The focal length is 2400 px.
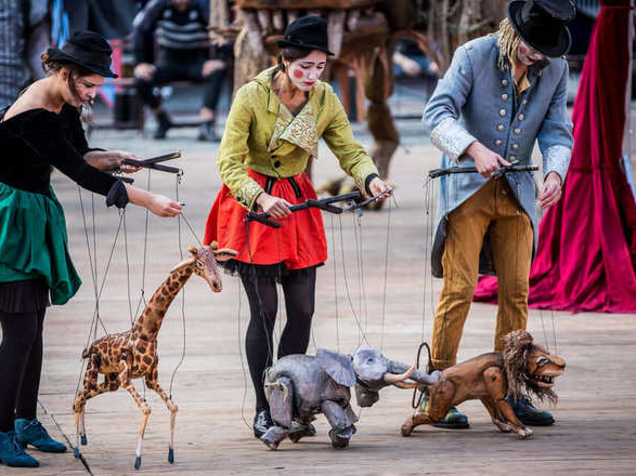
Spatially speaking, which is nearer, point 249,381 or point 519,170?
point 519,170

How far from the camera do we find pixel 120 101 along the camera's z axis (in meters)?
28.2

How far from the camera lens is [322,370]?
7676 millimetres

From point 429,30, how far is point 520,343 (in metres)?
7.85

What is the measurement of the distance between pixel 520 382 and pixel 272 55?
7985 mm

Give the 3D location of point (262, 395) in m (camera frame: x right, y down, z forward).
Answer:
(-0.19, 0.53, 8.13)

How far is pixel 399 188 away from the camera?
20.0 m

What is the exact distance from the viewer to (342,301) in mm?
12650

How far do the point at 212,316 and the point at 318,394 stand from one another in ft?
14.3

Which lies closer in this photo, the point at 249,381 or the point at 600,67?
the point at 249,381

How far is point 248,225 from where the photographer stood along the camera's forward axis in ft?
25.9

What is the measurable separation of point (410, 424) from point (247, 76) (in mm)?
7563

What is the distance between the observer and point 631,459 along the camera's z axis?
7500 mm

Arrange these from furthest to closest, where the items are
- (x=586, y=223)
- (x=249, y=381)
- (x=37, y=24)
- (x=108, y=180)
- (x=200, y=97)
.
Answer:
(x=200, y=97)
(x=37, y=24)
(x=586, y=223)
(x=249, y=381)
(x=108, y=180)

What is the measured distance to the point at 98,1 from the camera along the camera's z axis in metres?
17.5

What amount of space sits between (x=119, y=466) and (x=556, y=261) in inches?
212

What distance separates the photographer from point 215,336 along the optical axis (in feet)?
36.2

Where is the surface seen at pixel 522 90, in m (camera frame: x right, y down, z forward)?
(0.70, -0.51, 8.22)

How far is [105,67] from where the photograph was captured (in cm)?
724

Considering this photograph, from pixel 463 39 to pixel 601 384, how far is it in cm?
624

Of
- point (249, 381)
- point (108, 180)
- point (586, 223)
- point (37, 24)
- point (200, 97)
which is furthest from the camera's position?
point (200, 97)

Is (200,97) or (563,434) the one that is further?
(200,97)

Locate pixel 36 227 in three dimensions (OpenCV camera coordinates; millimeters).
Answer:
(-864, -32, 7369)
